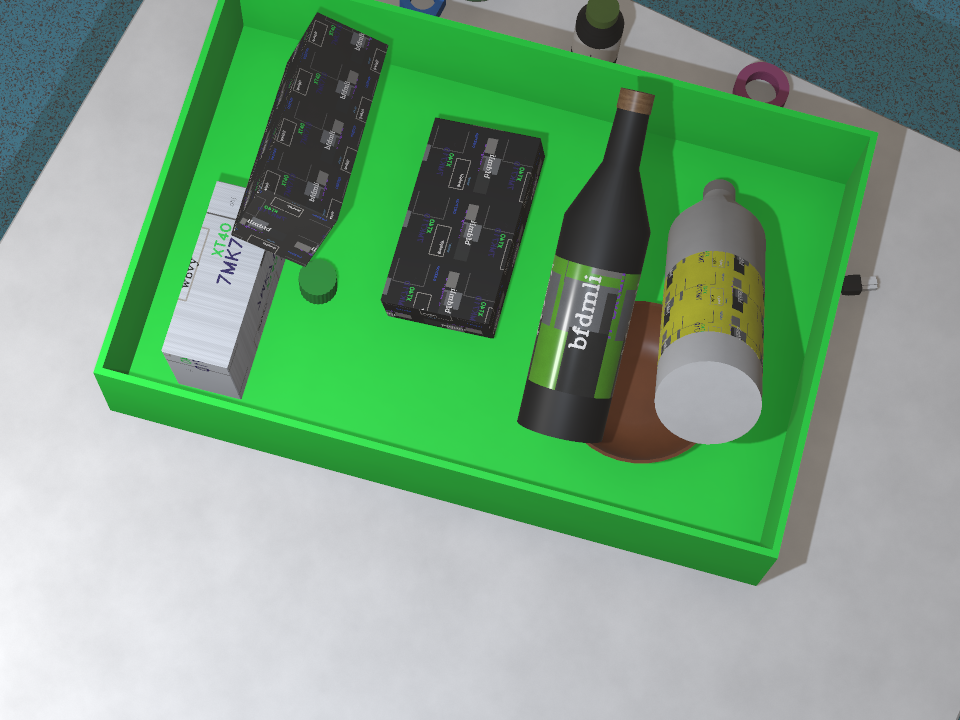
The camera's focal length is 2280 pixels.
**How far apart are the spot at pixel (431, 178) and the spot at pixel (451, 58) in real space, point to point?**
My estimate is 12 cm.

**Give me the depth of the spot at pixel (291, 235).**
Roughly 195 cm from the viewpoint.

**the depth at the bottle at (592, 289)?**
The camera is 193 cm from the bottle at (592, 289).

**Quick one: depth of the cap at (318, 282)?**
Roughly 207 cm.

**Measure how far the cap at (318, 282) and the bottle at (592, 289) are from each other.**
About 28 cm apart.

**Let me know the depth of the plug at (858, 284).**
210 cm, roughly.

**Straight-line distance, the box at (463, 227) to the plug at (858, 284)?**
The distance is about 37 cm.

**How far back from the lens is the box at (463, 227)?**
It's roughly 206 cm from the lens.

